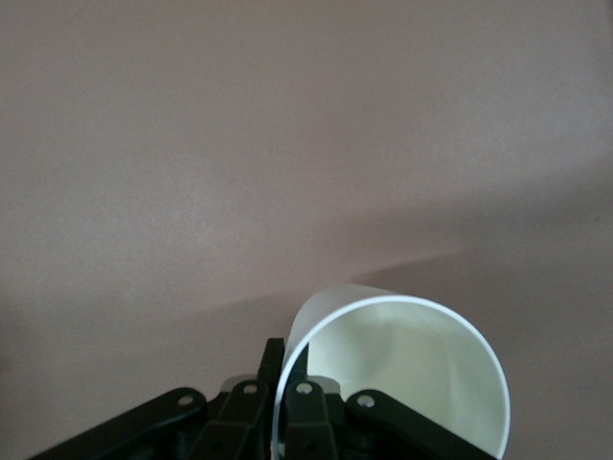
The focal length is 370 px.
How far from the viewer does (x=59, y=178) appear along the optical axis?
0.269m

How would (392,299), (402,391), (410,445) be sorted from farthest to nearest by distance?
(402,391) → (392,299) → (410,445)

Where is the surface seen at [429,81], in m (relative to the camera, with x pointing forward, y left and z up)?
(0.261, -0.085, 0.107)

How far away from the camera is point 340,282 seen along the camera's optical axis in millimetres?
266

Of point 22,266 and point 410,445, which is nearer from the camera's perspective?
point 410,445

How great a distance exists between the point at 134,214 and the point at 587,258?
0.327 meters

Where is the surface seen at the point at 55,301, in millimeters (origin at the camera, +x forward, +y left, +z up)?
(272, 188, -50)

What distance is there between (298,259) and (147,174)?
0.411ft

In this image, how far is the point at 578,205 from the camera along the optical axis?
26.1 centimetres

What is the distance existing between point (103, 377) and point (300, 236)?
0.589ft

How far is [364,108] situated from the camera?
0.262 metres

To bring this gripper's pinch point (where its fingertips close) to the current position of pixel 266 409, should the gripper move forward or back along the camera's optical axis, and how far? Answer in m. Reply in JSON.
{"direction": "back", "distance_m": 0.049}

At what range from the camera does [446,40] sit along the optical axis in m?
0.260

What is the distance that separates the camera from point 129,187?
268mm

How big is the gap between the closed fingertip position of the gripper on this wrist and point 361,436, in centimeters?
6.4

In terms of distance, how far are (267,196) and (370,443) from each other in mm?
188

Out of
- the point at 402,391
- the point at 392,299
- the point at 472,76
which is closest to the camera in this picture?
the point at 392,299

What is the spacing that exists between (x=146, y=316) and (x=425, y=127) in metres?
0.243

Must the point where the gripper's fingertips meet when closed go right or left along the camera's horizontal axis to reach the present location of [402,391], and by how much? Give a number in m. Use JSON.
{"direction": "right", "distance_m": 0.057}

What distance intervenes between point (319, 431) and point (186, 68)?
25.7cm

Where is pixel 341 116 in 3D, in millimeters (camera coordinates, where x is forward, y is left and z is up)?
(263, -23, 83)

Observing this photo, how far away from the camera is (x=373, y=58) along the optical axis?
26.1 cm

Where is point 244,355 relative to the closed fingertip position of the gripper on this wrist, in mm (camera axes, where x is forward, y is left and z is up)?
(105, 37, -26)

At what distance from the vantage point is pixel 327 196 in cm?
26.5

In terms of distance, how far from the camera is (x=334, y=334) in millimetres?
206

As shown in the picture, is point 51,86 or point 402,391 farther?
point 51,86
